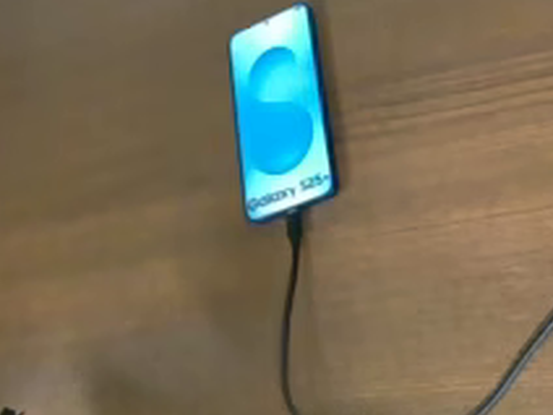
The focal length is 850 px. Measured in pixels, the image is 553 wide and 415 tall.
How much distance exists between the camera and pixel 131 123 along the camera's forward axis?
0.720 meters

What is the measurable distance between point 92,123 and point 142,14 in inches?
4.07

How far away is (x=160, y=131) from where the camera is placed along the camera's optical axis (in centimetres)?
70.0

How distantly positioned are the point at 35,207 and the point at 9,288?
0.230ft

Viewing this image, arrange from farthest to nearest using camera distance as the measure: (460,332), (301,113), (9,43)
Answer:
(9,43) > (301,113) > (460,332)

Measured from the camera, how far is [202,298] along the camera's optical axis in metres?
0.631

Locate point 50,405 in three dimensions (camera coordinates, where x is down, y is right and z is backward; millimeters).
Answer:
(151, -168, -689)

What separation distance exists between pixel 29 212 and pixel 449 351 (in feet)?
1.341

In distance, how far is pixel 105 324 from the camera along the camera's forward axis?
0.678 m

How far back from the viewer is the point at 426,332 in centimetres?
52.3

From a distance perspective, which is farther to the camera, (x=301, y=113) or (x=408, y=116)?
(x=301, y=113)

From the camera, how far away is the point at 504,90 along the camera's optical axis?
0.532 meters

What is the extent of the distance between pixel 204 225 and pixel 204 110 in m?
0.094

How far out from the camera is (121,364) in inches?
25.94

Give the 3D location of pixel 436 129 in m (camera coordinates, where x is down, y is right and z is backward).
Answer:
(-0.052, 0.108, -0.555)

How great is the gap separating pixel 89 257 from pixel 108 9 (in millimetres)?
226

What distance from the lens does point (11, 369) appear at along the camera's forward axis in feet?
2.376

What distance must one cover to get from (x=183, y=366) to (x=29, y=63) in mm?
351

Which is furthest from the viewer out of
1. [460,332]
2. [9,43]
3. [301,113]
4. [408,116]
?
[9,43]

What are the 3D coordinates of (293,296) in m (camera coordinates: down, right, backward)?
(0.060, 0.014, -0.587)

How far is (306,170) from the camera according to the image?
1.954 feet

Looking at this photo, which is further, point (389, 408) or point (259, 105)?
point (259, 105)

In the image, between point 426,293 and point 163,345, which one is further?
point 163,345
